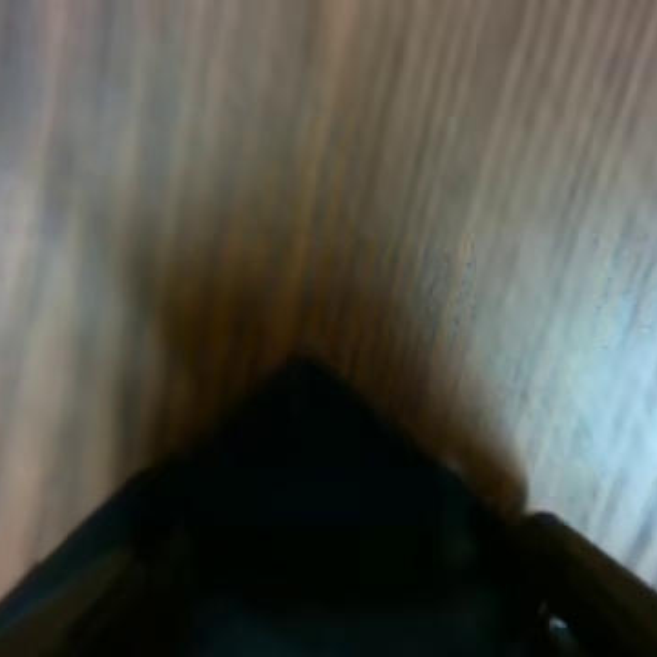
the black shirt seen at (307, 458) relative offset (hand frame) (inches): left: 0.3; up: 0.7; back: 0.0
